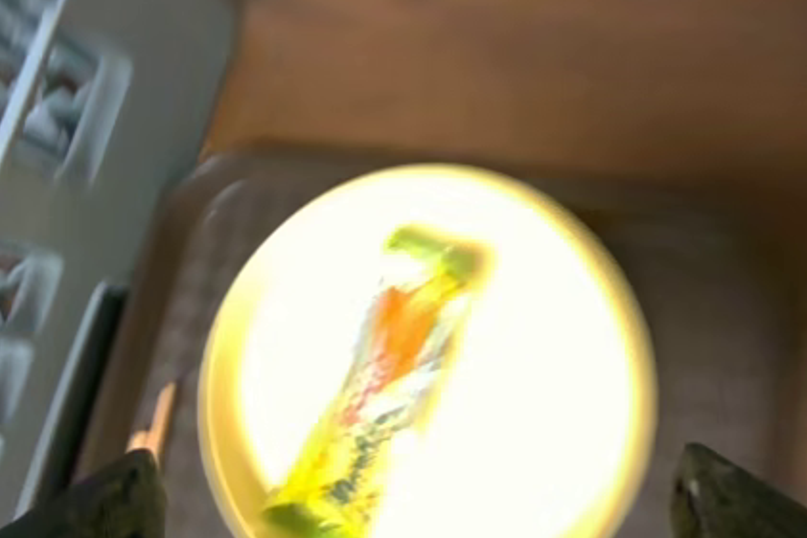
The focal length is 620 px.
Input: Is the gripper situated to the left of the pale yellow plate at (514, 479)?
Output: Yep
Input: Which side should the snack wrapper at (322, 504) be moved toward, right or left in this photo, to come in line with the gripper?
Output: Right
Input: what vertical direction in the picture gets the gripper closer to the snack wrapper at (322, 504), down or up?
Output: Down
Input: If the gripper were moved 0.1 m forward, would its fingertips stop short of the snack wrapper at (322, 504)?
Output: Yep
